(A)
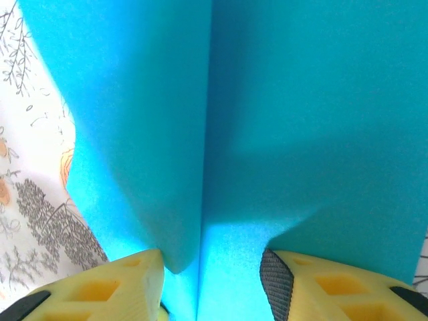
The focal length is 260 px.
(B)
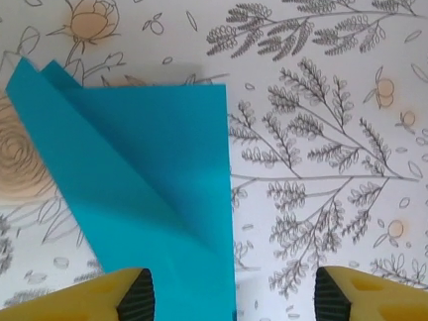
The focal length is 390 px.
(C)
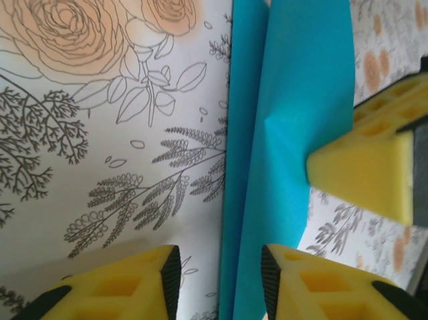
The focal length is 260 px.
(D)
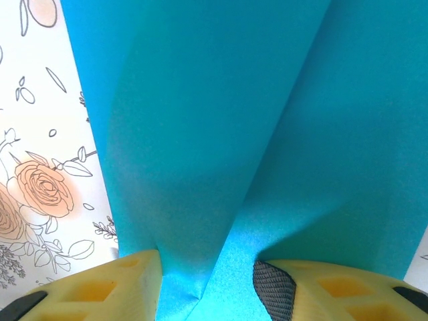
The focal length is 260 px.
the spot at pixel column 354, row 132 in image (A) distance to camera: 6cm
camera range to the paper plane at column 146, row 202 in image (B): 14cm
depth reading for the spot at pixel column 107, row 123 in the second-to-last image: 9cm
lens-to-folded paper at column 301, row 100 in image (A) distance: 6cm
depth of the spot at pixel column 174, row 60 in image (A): 6cm
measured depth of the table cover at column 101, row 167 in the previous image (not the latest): 9cm
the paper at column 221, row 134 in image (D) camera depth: 7cm
